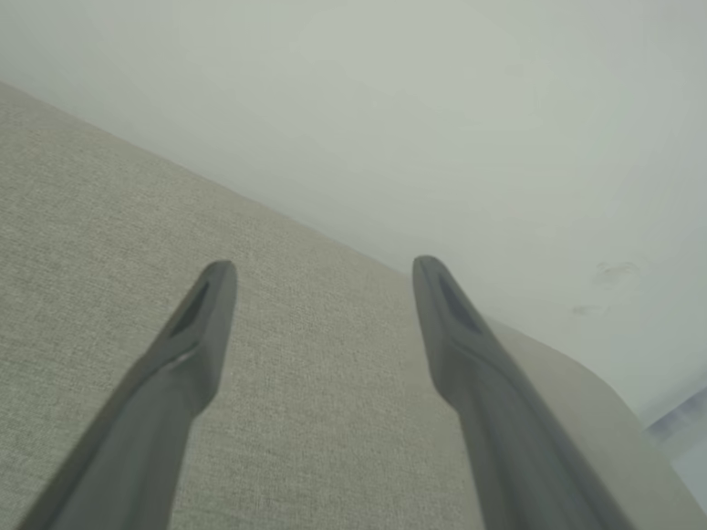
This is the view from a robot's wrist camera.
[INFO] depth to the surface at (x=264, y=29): 20.7 in
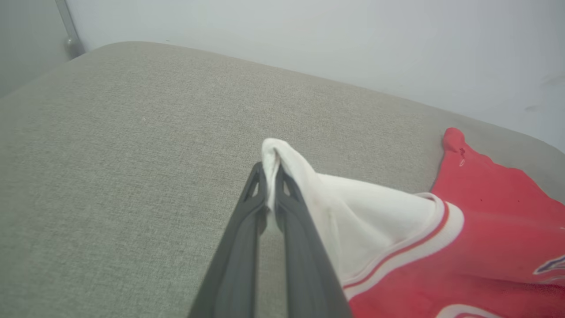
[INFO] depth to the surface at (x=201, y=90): 12.0 in
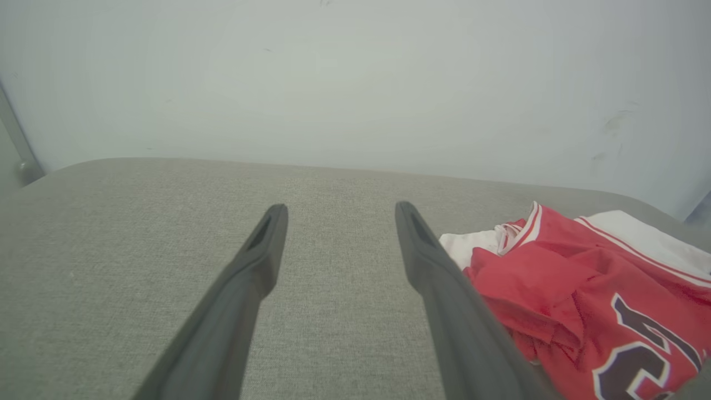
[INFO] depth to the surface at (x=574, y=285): 7.5 in
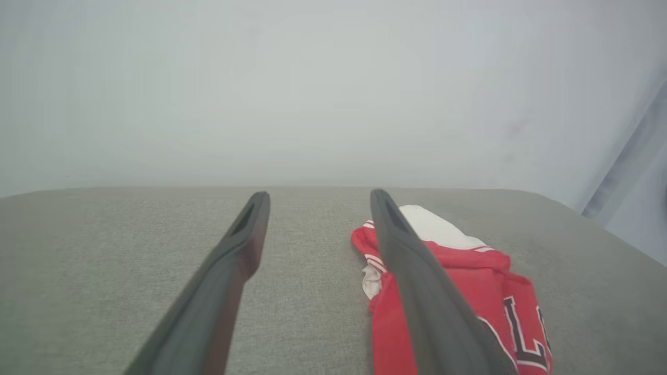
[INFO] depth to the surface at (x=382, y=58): 22.2 in
